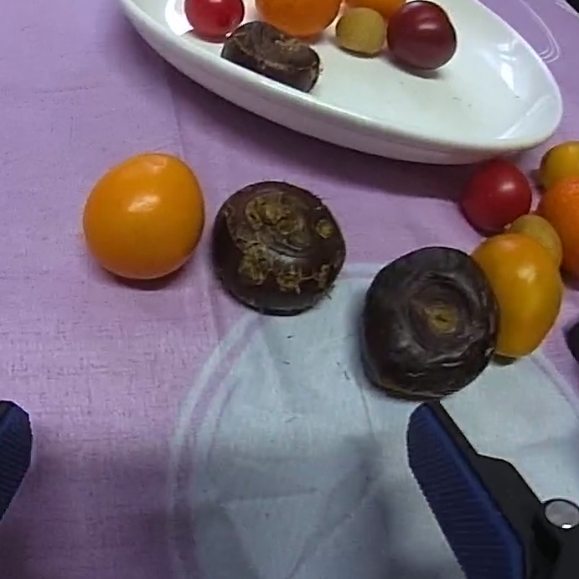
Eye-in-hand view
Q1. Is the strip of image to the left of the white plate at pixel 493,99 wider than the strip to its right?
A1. Yes

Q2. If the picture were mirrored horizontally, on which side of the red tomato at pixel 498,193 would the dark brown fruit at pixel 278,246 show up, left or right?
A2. Right

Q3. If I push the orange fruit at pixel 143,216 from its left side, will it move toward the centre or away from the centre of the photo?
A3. Toward the centre

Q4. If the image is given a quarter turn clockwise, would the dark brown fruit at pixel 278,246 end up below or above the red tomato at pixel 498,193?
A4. Above

